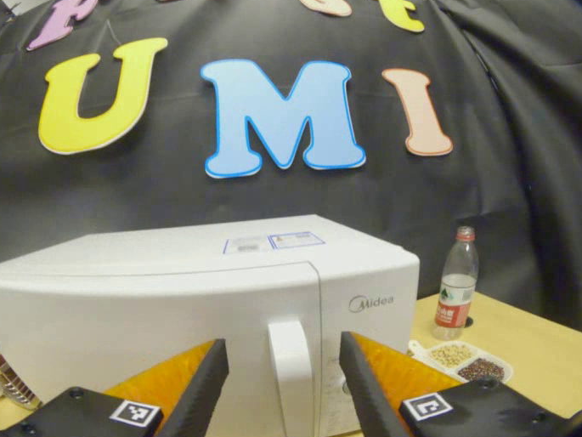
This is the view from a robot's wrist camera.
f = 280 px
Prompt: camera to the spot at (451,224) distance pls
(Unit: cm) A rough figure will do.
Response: Approximately 64 cm.

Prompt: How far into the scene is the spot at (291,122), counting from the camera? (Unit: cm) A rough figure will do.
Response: About 56 cm.

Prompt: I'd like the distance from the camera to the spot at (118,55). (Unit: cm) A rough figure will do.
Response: It's roughly 45 cm from the lens.

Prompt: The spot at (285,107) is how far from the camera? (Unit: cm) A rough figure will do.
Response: 55 cm, roughly.

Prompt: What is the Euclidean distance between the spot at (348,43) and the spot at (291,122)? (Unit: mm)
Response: Estimated: 340 mm.

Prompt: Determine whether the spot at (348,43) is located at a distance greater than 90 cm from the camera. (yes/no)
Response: No

